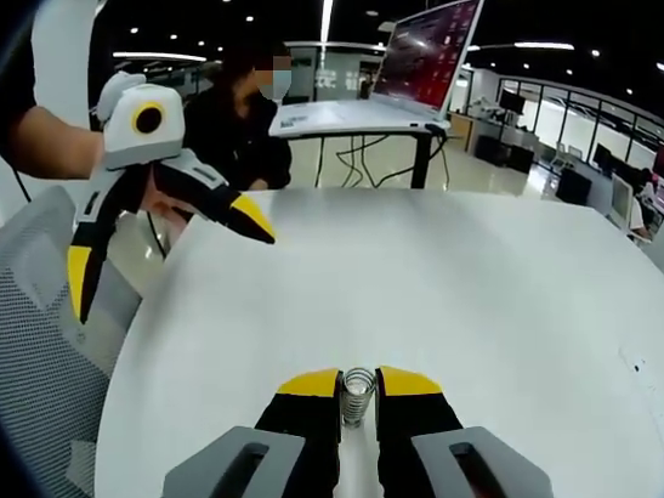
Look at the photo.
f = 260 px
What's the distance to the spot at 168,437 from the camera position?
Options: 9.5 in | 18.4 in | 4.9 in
4.9 in
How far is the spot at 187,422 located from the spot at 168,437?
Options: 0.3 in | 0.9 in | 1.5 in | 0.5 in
0.9 in
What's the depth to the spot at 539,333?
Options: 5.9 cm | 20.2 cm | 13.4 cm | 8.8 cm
20.2 cm
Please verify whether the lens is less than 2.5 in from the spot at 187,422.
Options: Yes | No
No
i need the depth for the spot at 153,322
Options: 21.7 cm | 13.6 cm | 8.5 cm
21.7 cm
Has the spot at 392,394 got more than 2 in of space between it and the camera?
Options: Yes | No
Yes
